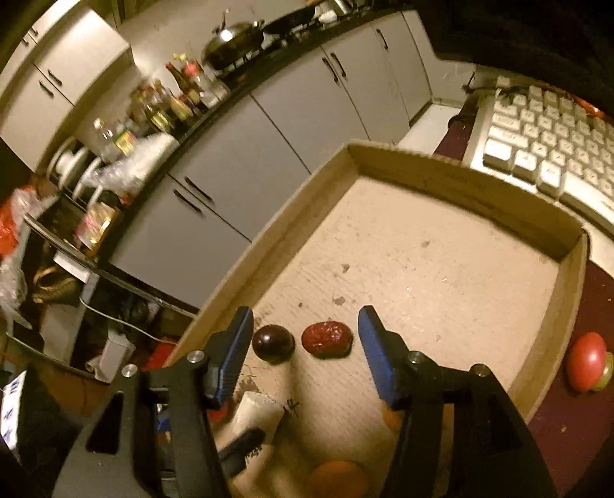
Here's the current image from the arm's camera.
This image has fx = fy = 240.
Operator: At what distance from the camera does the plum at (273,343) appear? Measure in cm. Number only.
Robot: 14.2
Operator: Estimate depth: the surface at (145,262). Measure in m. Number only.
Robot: 0.693
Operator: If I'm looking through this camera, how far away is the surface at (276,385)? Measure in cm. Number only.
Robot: 14.4
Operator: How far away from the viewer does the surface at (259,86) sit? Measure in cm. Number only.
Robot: 64.1
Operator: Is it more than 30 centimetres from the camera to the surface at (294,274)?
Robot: no
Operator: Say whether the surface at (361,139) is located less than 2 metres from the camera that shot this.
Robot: yes
